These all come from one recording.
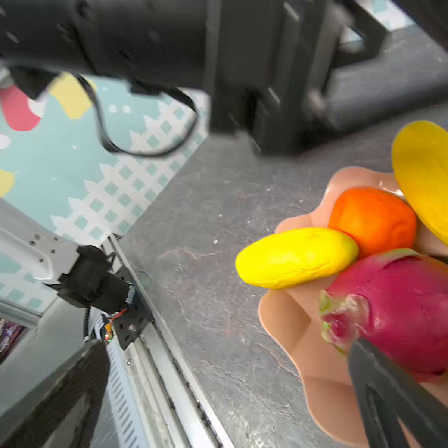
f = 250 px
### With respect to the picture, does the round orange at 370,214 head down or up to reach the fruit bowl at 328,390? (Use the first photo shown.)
Down

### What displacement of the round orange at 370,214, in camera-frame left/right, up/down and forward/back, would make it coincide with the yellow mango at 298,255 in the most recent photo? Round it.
Left 7 cm, then down 4 cm, then back 1 cm

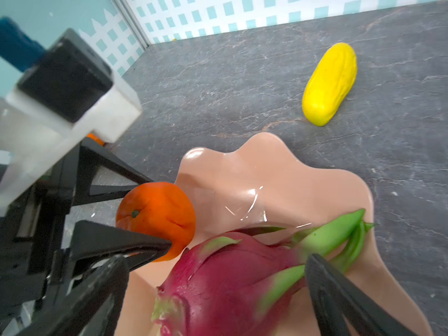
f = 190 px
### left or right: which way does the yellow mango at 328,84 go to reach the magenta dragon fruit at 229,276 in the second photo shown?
Left

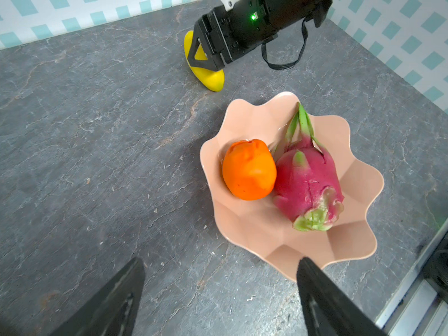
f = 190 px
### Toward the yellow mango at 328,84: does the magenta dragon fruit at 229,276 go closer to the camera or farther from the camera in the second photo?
Farther

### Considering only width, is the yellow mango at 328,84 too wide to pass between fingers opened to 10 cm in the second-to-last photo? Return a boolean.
False

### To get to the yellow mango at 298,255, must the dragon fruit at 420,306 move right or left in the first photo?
Left

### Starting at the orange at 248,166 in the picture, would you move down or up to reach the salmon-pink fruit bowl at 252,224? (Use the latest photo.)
Down

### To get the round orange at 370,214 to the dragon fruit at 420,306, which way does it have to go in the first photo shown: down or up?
Down

